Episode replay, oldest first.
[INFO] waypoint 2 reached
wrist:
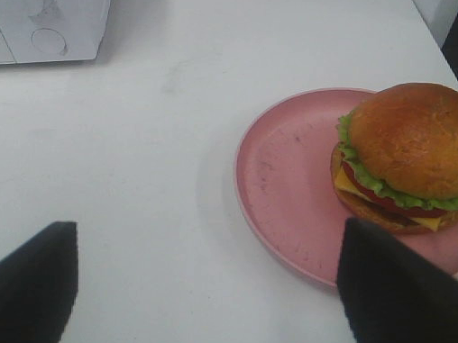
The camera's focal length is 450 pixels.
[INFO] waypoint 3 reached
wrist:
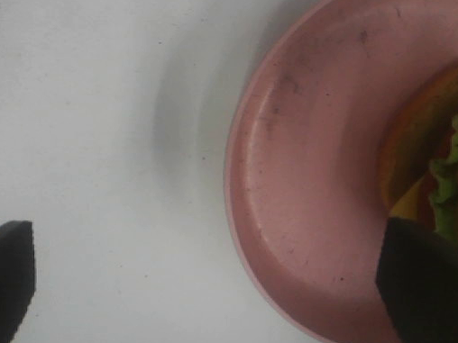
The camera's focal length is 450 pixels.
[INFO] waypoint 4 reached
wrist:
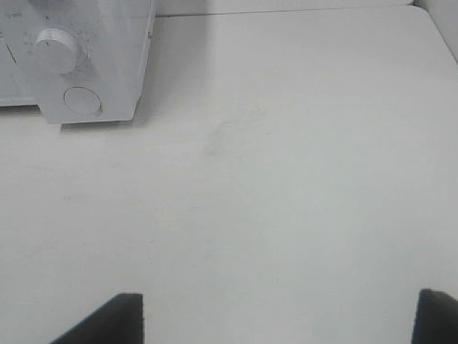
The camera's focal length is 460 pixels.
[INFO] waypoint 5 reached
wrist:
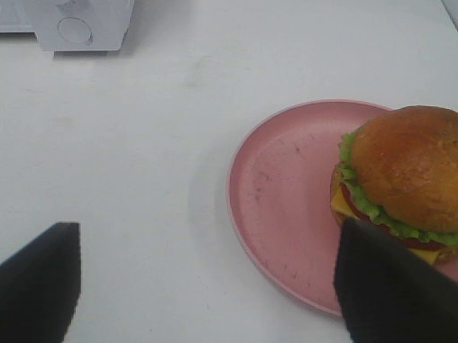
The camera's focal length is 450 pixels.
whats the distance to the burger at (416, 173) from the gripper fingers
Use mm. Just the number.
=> 226
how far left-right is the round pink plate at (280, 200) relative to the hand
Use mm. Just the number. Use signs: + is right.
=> 69
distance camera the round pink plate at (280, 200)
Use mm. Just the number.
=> 399
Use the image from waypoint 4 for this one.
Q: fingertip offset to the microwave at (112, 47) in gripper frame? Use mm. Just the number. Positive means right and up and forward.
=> [-150, 53, 369]
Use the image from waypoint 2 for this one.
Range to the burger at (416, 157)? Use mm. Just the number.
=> 305
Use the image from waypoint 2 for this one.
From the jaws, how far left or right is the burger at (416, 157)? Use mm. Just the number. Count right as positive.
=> 144
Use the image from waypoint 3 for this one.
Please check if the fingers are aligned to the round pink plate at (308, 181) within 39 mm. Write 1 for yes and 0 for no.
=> 0
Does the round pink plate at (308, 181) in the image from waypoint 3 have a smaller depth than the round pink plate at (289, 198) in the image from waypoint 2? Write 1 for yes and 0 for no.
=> 1
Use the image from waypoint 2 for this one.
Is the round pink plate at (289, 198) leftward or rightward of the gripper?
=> right
